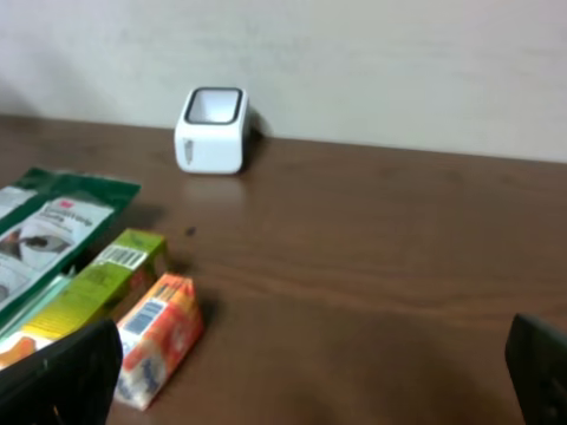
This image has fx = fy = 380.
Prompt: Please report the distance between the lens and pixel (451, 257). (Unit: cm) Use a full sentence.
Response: From the lens, pixel (451, 257) is about 36.4cm away.

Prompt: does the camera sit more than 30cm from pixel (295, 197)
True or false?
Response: true

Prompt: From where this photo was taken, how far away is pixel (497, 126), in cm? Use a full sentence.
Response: The range from the camera to pixel (497, 126) is 53.1cm.

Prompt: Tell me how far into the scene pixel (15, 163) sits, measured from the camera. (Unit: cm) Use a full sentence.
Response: Pixel (15, 163) is at a depth of 55.5cm.

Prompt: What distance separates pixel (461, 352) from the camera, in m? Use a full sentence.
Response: From the viewpoint of this photo, pixel (461, 352) is 0.275m away.

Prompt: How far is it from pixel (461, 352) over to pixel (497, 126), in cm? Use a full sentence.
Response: Pixel (461, 352) and pixel (497, 126) sit about 38.6cm from each other.

